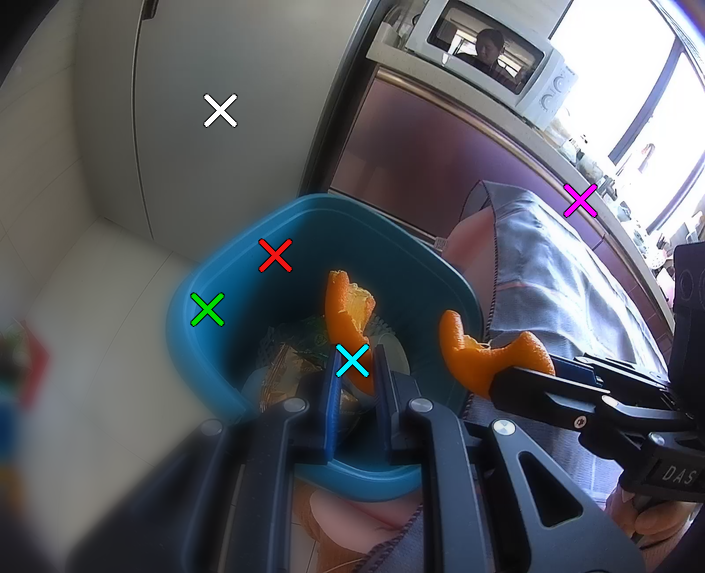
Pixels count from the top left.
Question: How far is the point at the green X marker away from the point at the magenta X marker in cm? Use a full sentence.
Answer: A straight line from the point at the green X marker to the point at the magenta X marker would be 74.6 cm long.

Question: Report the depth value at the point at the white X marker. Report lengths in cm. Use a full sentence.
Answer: The point at the white X marker is at a depth of 40.6 cm.

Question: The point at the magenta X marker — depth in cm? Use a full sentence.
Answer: In camera coordinates, the point at the magenta X marker has a depth of 46.5 cm.

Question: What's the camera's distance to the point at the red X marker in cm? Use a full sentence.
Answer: Relative to the camera, the point at the red X marker sits at a depth of 22.2 cm.

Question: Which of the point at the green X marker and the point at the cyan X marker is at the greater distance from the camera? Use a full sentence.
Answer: Comparing the point at the cyan X marker and the point at the green X marker, the more distant object is the point at the green X marker.

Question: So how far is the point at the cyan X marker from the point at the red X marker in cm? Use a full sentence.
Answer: As the crow flies, the point at the cyan X marker to the point at the red X marker is 13.6 cm.

